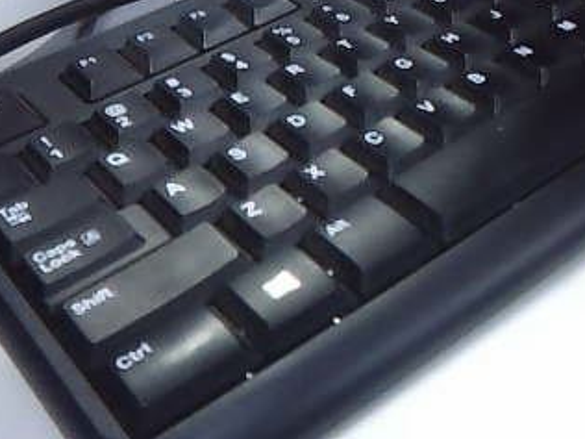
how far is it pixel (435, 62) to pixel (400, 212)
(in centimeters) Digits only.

6.1

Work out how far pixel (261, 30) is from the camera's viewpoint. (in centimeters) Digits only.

25.5

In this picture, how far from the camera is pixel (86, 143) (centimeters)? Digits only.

22.2

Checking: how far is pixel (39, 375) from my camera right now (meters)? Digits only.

0.177

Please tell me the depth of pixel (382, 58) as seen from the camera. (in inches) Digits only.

9.3

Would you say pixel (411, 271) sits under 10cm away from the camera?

no

